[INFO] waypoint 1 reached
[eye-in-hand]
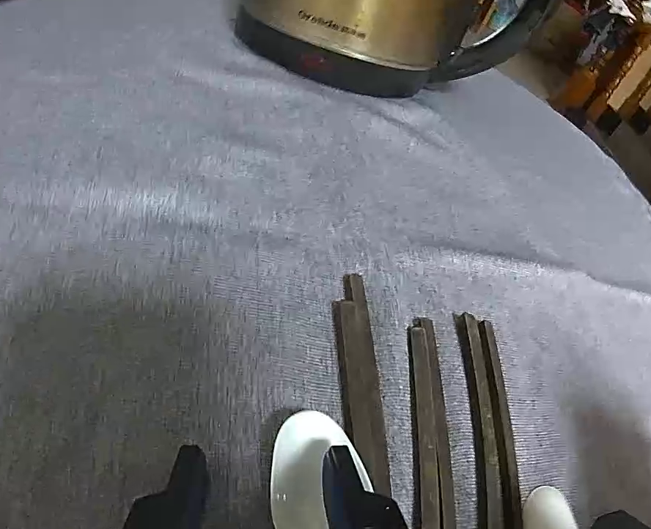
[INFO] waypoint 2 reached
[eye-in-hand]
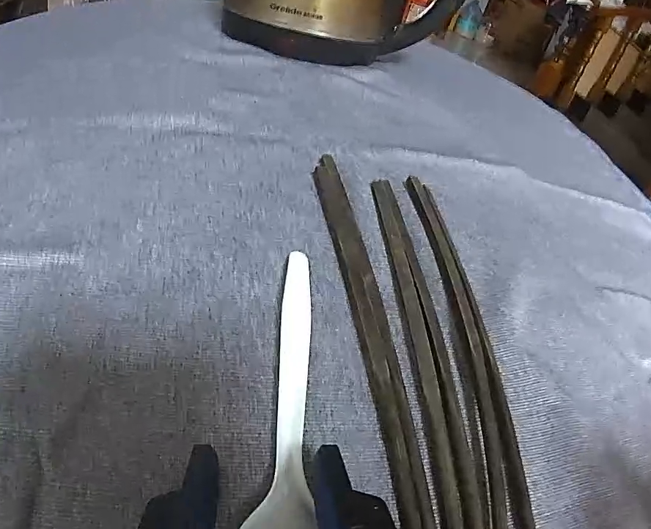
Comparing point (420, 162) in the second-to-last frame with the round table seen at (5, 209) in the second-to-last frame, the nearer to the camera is the round table seen at (5, 209) in the second-to-last frame.
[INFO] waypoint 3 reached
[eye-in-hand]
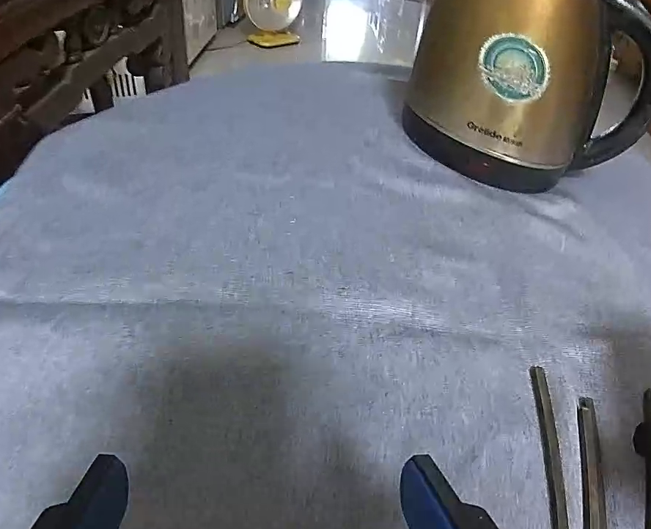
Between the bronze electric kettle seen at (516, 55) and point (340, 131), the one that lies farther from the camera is point (340, 131).
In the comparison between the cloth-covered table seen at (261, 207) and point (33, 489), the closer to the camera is point (33, 489).
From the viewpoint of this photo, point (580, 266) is 29.1 centimetres away.
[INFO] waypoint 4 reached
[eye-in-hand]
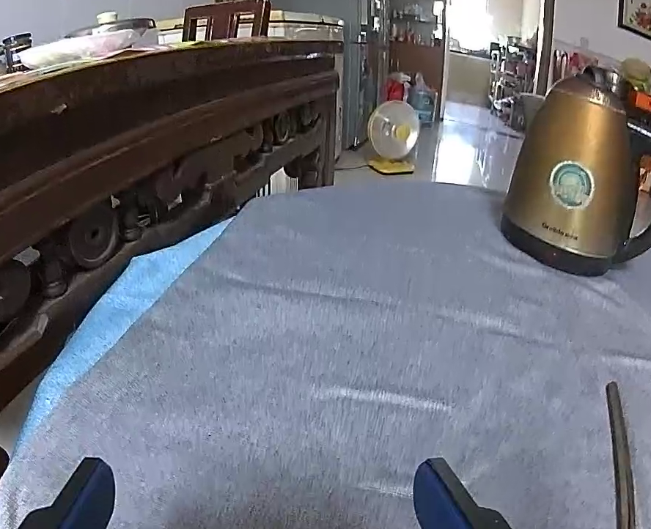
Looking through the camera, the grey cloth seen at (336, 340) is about 32.5 centimetres away.
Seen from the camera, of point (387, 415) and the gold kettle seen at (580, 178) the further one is the gold kettle seen at (580, 178).
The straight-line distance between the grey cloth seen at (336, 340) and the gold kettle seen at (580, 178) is 32.1 centimetres.
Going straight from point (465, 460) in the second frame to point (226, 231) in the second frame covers 13.3 centimetres.
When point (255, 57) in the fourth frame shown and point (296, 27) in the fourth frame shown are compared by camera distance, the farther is point (296, 27) in the fourth frame shown.
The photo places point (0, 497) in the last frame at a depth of 17.5 centimetres.
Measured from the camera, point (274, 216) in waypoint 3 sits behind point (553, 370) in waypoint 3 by 5.5 centimetres.
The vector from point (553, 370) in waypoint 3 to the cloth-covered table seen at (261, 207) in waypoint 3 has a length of 20.2 centimetres.
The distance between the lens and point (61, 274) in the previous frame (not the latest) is 23.0 centimetres.
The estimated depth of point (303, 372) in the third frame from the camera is 20.6 centimetres.
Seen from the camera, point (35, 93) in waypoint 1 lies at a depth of 19.6 centimetres.
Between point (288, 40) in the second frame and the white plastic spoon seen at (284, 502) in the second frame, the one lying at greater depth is point (288, 40) in the second frame.
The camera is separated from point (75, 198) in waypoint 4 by 30.3 centimetres.
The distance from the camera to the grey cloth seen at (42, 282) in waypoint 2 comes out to 14.6 centimetres.
